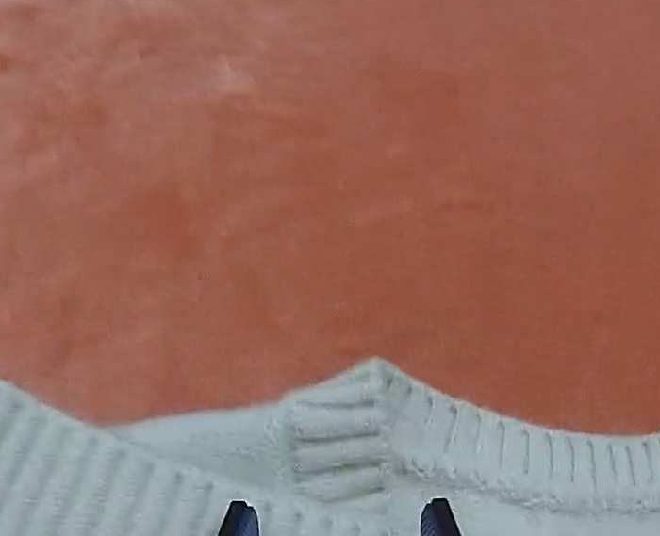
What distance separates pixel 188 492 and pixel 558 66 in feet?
0.881

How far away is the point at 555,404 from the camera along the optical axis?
0.161m

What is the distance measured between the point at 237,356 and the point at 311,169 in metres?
0.074

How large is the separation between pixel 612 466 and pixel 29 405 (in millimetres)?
163

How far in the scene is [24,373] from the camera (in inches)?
5.32

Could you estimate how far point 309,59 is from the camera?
0.758 feet

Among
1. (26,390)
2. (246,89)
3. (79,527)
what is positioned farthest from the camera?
(246,89)

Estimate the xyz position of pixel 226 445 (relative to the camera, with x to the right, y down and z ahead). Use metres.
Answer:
(-0.025, 0.041, 0.131)

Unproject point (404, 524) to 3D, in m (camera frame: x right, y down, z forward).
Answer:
(0.018, 0.062, 0.130)

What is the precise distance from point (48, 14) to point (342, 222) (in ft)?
0.570

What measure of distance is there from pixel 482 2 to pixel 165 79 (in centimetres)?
19.2

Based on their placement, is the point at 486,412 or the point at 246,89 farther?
the point at 246,89

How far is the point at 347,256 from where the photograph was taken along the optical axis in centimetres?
17.6

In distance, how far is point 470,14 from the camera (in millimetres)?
287

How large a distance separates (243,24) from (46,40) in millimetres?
86

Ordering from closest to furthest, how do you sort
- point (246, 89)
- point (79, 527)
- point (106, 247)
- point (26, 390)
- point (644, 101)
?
point (79, 527) → point (26, 390) → point (106, 247) → point (246, 89) → point (644, 101)

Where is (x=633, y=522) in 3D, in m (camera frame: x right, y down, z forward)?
(0.091, 0.072, 0.142)

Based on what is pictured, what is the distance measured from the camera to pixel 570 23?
1.037 ft

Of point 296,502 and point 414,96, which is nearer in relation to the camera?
point 296,502

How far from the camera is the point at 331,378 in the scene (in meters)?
0.153

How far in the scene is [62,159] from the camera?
0.581 ft

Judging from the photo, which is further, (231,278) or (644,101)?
(644,101)

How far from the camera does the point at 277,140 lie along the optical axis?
0.655 ft
